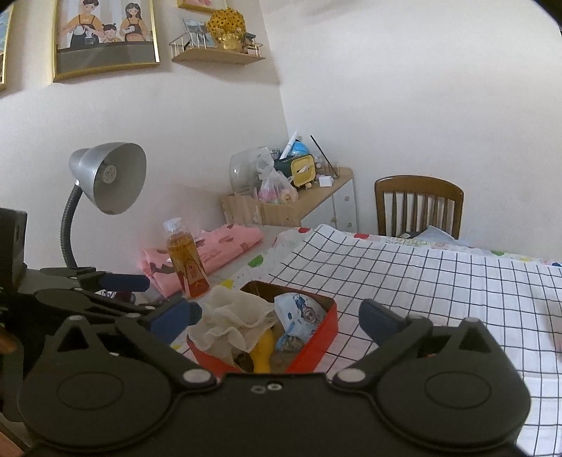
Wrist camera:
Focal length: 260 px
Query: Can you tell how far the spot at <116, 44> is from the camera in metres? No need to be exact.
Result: Approximately 0.54 meters
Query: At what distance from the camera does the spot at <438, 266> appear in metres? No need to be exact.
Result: Approximately 0.50 meters
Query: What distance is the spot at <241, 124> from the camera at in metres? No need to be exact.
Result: Approximately 1.10 meters
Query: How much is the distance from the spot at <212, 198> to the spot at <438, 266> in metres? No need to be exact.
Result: Approximately 0.83 meters
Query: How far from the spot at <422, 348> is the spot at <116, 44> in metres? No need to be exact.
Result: Approximately 0.99 meters
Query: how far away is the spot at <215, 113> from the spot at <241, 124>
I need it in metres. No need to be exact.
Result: Approximately 0.16 meters
